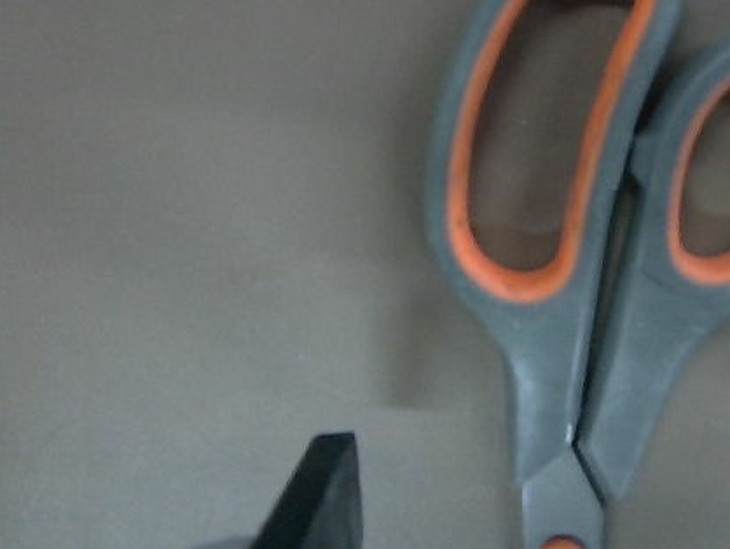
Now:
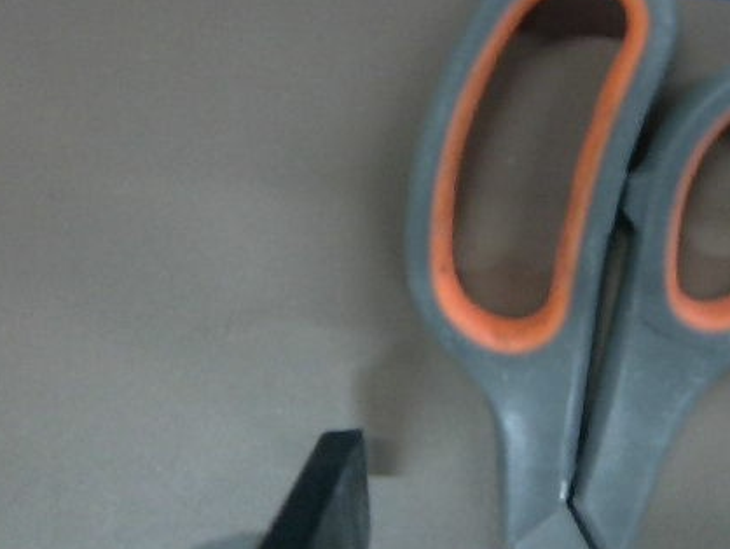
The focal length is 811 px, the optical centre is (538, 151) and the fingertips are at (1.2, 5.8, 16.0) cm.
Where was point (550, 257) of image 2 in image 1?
[560, 213]
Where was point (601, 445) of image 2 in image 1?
[606, 391]
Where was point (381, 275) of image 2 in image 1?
[401, 225]
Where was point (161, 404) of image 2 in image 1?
[191, 350]
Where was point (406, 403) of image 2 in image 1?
[421, 349]
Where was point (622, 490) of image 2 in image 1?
[624, 433]
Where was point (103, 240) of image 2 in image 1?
[138, 193]
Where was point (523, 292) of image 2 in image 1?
[533, 247]
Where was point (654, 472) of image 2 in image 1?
[654, 416]
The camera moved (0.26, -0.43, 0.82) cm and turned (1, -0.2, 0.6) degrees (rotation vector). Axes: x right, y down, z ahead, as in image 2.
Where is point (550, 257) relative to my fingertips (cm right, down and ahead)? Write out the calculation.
Same point in image 1: (560, 213)
Lens distortion: small
Corrected for the turn = (560, 213) rotated by (-1, 0.2, -0.6) degrees = (564, 227)
Shift in y = 227 − 257 = -30 px
Pixels from centre = 227 − 151 = 76 px
Depth = (focal length × move down − pixels from centre × move ahead) ÷ shift = (811 × (-0.43) − 76 × 0.82) ÷ (-30) = (-348.73 − 62.32) ÷ (-30) = -411.05 ÷ (-30) = 13.7 cm
Right of the camera = (x − centre x) × depth ÷ focal length = (550 − 538) × 13.7 ÷ 811 = 0.2 cm
Down from the camera = (y − centre y) × depth ÷ focal length = (257 − 151) × 13.7 ÷ 811 = 1.8 cm
From the fingertips = (right, down, depth) − fingertips = (0.2, 1.8, 13.7) − (1.2, 5.8, 16.0) = (-1.0, -4.0, -2.3) cm
Is that point where the fingertips would close? no
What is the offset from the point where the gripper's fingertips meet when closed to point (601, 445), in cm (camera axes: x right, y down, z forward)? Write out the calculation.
Same point in image 1: (606, 391)
Lens distortion: small
Corrected for the turn = (606, 391) rotated by (-1, 0.2, -0.6) degrees = (612, 406)
Shift in y = 406 − 445 = -39 px
Pixels from centre = 406 − 151 = 255 px
Depth = (focal length × move down − pixels from centre × move ahead) ÷ shift = (811 × (-0.43) − 255 × 0.82) ÷ (-39) = (-348.73 − 209.1) ÷ (-39) = -557.83 ÷ (-39) = 14.3 cm
Right of the camera = (x − centre x) × depth ÷ focal length = (601 − 538) × 14.3 ÷ 811 = 1.1 cm
Down from the camera = (y − centre y) × depth ÷ focal length = (445 − 151) × 14.3 ÷ 811 = 5.2 cm
From the fingertips = (right, down, depth) − fingertips = (1.1, 5.2, 14.3) − (1.2, 5.8, 16.0) = (-0.1, -0.6, -1.7) cm
Is that point where the fingertips would close? yes
